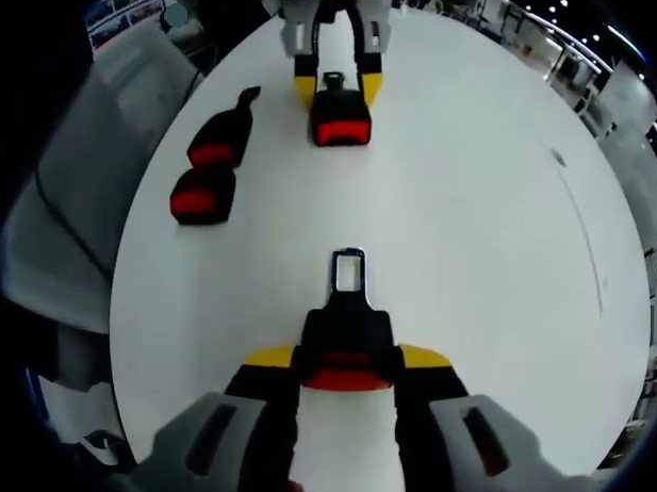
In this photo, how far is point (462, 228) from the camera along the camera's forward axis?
0.161 metres

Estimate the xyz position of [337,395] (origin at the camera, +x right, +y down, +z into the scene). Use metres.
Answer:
(0.005, 0.096, 0.122)

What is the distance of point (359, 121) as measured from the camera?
0.166 metres

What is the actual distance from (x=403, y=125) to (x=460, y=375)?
23.7 centimetres

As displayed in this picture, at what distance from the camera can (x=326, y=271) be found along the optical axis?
0.152 meters

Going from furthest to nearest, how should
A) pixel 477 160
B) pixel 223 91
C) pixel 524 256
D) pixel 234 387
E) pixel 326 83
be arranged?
pixel 223 91
pixel 326 83
pixel 477 160
pixel 524 256
pixel 234 387

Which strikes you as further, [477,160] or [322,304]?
[477,160]

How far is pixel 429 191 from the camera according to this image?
0.174 m

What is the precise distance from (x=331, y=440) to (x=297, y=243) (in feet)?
0.469

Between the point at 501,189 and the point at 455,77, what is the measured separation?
0.264 meters

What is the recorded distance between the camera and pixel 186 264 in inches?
6.14

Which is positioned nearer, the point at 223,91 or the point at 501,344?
the point at 501,344

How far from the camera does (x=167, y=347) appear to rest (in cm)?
13.2

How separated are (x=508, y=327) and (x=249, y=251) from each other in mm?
213

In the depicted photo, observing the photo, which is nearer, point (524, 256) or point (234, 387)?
point (234, 387)

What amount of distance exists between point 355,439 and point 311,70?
0.968 feet

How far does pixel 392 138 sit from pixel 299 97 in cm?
12.6

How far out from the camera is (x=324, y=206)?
170 mm

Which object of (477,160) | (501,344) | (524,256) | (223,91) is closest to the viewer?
(501,344)

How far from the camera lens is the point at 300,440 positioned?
0.109 metres

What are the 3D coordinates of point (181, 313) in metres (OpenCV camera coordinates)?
(-0.114, 0.052, 0.142)

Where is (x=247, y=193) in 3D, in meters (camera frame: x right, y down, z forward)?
(-0.068, -0.044, 0.177)

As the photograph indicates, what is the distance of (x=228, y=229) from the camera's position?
16.6cm
